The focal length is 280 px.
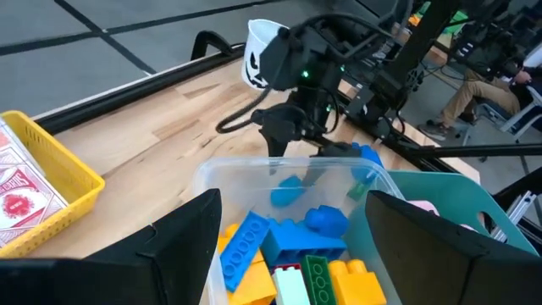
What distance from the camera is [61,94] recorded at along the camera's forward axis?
1480 mm

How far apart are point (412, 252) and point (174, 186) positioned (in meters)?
0.38

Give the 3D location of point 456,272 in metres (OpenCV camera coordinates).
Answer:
(0.042, 0.027, 0.062)

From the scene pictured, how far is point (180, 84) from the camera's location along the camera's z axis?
22.22 inches

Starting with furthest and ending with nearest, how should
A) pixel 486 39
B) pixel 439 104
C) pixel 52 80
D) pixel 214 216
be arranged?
pixel 439 104, pixel 486 39, pixel 52 80, pixel 214 216

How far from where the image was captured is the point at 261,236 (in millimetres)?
330

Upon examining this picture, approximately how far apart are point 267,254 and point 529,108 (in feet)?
9.75

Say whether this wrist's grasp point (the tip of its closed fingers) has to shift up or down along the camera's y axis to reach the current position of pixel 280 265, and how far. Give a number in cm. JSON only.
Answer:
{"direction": "down", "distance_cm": 11.3}

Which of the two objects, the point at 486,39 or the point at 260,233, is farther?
the point at 486,39

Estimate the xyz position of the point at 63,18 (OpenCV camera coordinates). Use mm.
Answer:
(-1464, -961, 1903)

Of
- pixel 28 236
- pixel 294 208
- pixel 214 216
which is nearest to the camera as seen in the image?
pixel 214 216

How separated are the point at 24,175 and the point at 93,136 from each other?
0.451 ft

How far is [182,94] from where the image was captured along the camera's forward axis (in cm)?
54.5

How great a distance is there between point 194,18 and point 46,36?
1250 mm

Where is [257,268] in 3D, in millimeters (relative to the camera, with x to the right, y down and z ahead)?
(-17, 126, 304)

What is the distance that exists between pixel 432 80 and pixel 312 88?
4.16m

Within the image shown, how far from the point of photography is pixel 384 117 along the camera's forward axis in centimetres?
69.1

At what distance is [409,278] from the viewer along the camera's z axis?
80mm

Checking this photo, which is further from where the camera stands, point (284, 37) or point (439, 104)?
point (439, 104)

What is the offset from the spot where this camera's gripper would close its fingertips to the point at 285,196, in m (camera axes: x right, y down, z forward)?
(0.007, 0.034, 0.242)

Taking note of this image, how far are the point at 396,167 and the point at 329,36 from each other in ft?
1.40

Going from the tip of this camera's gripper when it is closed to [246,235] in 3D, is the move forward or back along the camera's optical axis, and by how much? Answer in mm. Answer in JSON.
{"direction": "forward", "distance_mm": 213}

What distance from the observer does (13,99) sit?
4.449 feet

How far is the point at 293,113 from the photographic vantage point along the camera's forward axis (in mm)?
356

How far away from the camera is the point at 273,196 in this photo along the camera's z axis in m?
0.34

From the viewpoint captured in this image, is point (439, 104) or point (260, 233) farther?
point (439, 104)

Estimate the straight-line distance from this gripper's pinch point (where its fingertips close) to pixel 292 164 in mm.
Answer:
209
